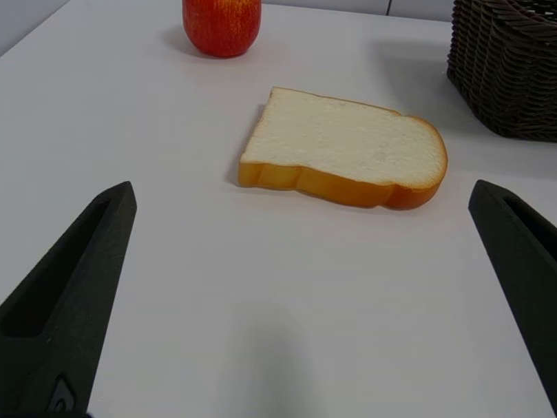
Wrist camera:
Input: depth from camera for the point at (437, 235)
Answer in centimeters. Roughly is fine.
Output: 27 centimeters
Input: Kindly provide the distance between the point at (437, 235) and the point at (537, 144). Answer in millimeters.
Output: 169 millimeters
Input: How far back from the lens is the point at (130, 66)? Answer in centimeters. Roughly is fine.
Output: 41 centimeters
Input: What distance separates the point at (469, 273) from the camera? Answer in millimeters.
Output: 250 millimeters
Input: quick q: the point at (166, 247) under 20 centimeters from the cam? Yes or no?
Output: no
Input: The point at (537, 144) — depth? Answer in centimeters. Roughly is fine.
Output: 37 centimeters
